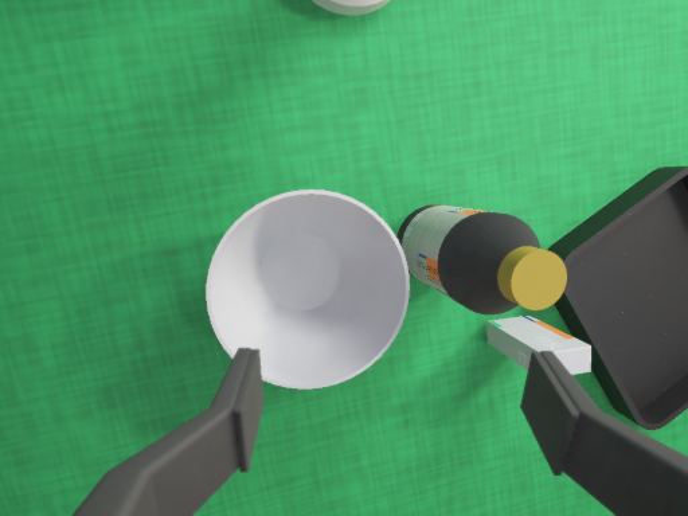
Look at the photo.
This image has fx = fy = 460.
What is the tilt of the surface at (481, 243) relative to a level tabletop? Roughly 59°.
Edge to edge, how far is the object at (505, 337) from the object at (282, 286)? Roughly 3.8 inches.
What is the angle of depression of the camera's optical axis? Roughly 76°.
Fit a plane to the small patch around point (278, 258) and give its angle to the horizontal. Roughly 0°.
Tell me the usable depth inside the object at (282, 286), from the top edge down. Roughly 2.5 inches.
